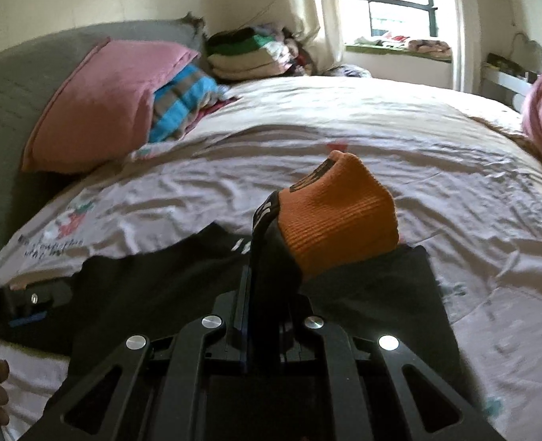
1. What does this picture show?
A black gripper is over a bed with a dark garment spread out on it and a bunched piece of orange and black fabric at the gripper.
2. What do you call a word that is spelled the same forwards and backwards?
It is called a palindrome.
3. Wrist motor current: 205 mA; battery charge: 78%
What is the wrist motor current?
205 mA
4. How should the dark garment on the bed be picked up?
Pinch a fold and lift gently.
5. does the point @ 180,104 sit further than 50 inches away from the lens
Nope
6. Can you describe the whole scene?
A bed with a rumpled, light patterned sheet fills most of the view, and a black garment lies across it near the gripper. Pillows rest against a grey headboard on the left, with a pile of folded fabric behind them. A window with pale curtains is at the back of the room.
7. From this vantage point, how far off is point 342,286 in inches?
9.6
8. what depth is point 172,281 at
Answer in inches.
10.7
